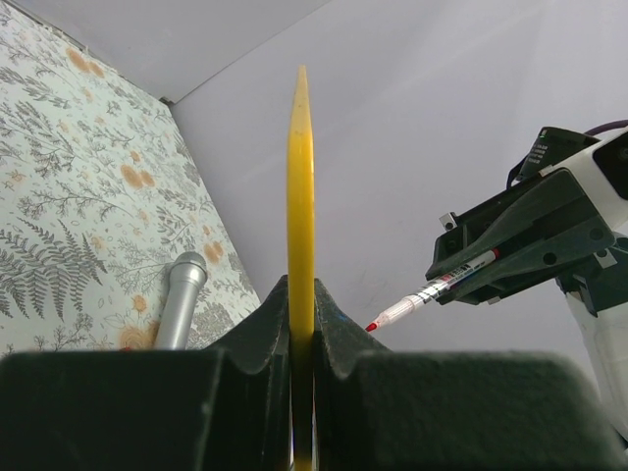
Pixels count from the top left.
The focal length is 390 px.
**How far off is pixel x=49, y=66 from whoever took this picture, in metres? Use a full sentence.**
Pixel x=49, y=66 lies at roughly 0.500 m from the camera.

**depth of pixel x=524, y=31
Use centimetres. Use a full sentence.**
From the viewpoint of this photo, pixel x=524, y=31 is 70.6 cm away.

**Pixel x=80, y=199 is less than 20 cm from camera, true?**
No.

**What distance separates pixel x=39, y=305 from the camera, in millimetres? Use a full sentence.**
From the lens, pixel x=39, y=305 is about 317 mm away.

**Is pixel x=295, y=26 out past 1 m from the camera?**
No.

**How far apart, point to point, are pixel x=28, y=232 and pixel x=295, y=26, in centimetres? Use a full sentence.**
distance from pixel x=28, y=232 to pixel x=295, y=26 is roughly 69.2 cm

